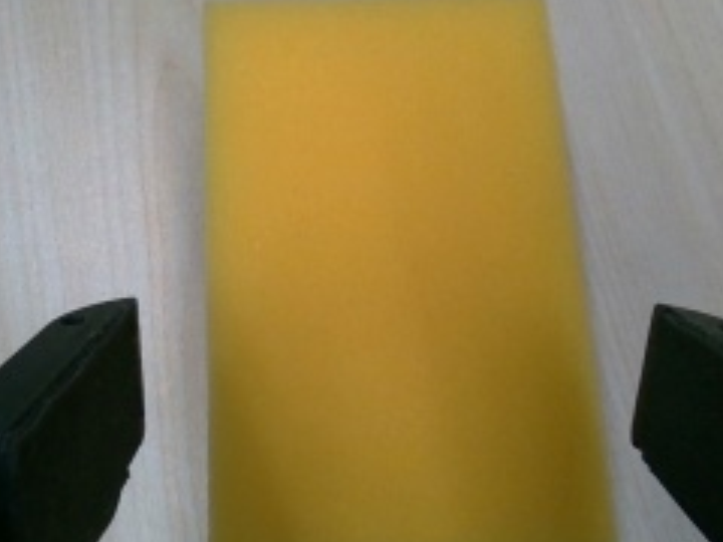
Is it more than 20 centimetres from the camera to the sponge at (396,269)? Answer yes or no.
no

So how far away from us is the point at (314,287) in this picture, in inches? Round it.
5

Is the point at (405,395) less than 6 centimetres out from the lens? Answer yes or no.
no

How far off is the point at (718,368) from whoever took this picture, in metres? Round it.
0.08

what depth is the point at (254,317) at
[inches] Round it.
5

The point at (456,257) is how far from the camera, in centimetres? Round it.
12

